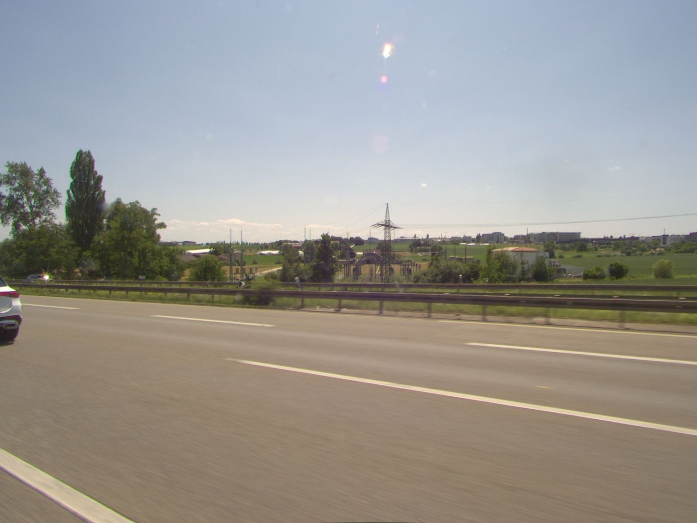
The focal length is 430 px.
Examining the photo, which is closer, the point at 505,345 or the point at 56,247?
the point at 505,345

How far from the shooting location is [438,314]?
15.8 meters

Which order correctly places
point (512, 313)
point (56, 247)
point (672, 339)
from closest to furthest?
1. point (672, 339)
2. point (512, 313)
3. point (56, 247)

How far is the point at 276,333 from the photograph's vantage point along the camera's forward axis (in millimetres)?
10965

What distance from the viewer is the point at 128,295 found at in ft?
84.0

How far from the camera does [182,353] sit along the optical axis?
27.1 feet

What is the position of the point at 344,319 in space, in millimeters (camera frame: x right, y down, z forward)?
(-127, 1841, 14081)

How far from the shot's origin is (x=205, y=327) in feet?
39.3

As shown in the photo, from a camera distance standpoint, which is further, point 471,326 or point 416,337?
point 471,326

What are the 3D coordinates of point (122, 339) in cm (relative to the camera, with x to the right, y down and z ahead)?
(-513, 171, 999)

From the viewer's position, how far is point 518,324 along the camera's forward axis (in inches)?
497

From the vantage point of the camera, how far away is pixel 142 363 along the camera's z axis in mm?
7293

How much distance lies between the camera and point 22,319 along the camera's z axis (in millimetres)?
8654

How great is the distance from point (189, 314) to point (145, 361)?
870 centimetres

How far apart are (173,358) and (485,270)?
28.7m

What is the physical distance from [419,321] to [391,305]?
178 inches

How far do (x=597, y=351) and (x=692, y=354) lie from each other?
5.42ft

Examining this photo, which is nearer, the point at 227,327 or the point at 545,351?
the point at 545,351

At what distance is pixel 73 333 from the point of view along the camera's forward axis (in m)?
11.0

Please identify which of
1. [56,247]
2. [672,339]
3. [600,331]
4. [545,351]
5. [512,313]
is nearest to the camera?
[545,351]

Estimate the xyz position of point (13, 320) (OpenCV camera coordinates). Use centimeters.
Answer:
(-641, 108, 853)

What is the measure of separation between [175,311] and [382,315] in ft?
27.5

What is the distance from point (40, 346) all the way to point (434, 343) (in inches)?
321
